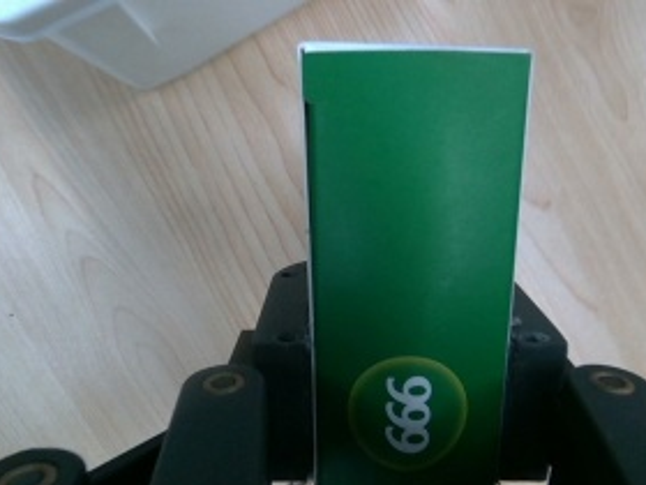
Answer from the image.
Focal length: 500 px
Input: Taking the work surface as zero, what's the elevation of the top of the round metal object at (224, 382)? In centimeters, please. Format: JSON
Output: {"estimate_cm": 17.0}
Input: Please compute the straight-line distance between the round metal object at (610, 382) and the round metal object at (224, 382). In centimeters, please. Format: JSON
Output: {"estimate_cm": 7.3}
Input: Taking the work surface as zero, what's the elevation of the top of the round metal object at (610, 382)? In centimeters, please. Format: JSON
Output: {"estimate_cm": 17.5}
